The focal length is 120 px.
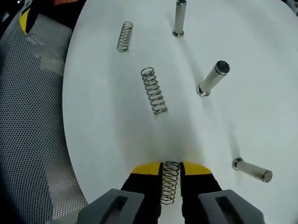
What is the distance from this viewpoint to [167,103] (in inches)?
5.10

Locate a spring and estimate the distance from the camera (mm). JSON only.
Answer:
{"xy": [171, 182], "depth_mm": 113}

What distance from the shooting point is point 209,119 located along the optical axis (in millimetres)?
120

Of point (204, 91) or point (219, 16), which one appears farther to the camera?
point (219, 16)

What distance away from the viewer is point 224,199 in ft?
0.14

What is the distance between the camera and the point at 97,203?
0.05m

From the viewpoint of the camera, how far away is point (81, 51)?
0.546 ft

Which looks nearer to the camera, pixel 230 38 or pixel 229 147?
pixel 229 147

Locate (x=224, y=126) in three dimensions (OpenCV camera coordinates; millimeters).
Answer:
(82, 17, 116)

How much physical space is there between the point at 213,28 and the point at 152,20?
3.86 inches

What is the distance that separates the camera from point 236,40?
129 millimetres

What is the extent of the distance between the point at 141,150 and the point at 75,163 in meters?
0.10

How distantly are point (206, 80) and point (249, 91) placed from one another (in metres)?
0.08

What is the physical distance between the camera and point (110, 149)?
0.432 feet

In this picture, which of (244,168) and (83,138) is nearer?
(244,168)

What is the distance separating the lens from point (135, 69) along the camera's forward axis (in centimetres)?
14.3

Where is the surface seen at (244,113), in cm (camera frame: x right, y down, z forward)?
(11.3, 0.1, 11.3)

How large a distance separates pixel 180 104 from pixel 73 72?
170 millimetres
